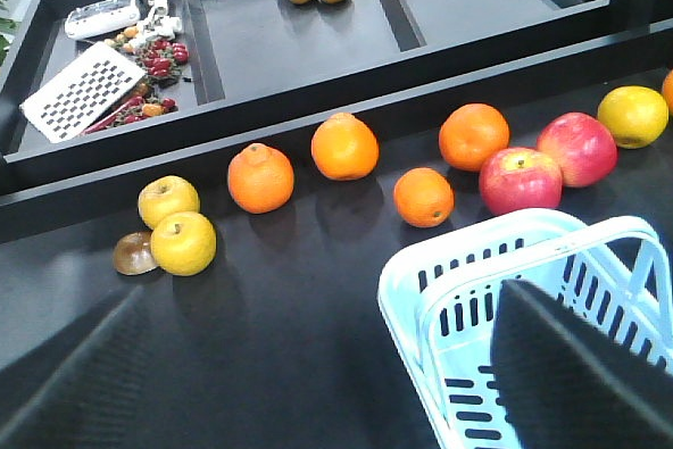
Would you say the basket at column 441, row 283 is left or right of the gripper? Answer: right
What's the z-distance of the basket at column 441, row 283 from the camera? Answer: 36.3 centimeters
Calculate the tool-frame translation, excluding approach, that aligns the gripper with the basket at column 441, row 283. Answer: right by 7.9 centimeters and down by 12.3 centimeters
